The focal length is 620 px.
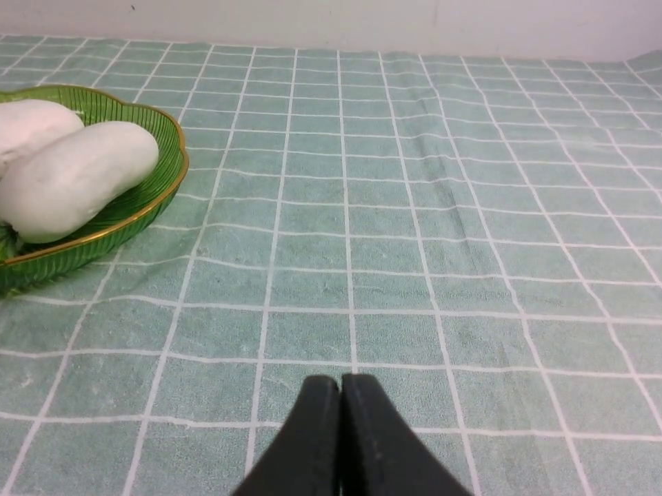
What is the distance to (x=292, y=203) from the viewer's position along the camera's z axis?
447 mm

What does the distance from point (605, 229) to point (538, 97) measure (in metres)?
0.24

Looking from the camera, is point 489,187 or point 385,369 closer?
point 385,369

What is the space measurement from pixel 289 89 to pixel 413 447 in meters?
0.57

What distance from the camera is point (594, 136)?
1.861 feet

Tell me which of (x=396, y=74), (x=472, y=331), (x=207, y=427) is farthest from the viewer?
(x=396, y=74)

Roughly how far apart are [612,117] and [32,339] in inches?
21.20

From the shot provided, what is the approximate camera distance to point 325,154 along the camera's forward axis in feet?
1.68

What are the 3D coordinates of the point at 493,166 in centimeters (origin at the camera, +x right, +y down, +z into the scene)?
(13.1, -6.6, 51.1)

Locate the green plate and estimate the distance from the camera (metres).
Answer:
(141, 111), 0.475 metres

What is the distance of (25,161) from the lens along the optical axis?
1.205ft

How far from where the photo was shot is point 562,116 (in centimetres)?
60.1

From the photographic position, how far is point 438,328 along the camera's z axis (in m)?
0.34

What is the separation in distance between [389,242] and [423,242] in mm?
22

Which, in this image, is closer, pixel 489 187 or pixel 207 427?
pixel 207 427

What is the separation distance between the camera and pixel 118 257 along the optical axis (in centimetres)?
38.2

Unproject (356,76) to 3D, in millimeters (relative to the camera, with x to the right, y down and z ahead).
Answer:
(27, -183, 669)

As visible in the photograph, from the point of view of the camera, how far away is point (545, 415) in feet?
0.98
